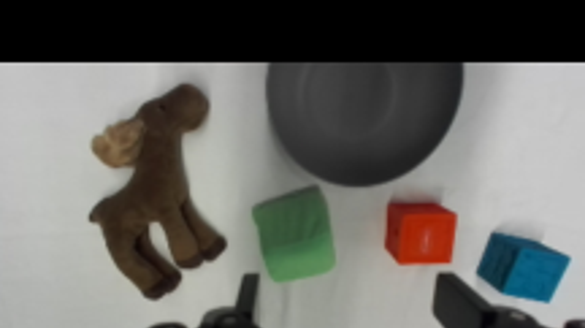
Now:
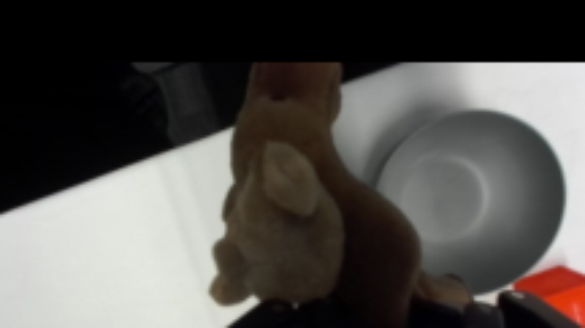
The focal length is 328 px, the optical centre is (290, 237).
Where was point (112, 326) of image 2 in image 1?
out of view
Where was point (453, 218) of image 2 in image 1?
[361, 117]
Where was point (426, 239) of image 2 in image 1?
[328, 130]
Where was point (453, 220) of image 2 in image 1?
[360, 120]
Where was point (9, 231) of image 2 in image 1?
out of view
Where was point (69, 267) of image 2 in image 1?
out of view
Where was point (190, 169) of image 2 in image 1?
out of view
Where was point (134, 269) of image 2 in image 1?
out of view
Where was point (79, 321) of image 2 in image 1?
out of view
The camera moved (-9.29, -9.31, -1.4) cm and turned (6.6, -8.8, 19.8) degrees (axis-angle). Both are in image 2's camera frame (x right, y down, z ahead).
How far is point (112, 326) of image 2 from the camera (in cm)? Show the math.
Match in image 1: out of view, so can't triangulate
Estimated depth ≈ 42.3 cm
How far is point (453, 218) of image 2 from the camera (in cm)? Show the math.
Match in image 1: (361, 117)
Lens distortion: small
With the camera's turn undone = (361, 117) rotated by (-6.6, 8.8, -19.8) degrees = (372, 129)
Shift in y = 129 - 218 = -89 px
Pixels from centre = 129 - 237 = -108 px
Depth = (focal length × move down - pixels from centre × move ahead) / shift = (328 × (-9.31) - (-108) × (-1.4)) / (-89) = (-3053.68 - 151.2) / (-89) = -3204.88 / (-89) = 36.0 cm
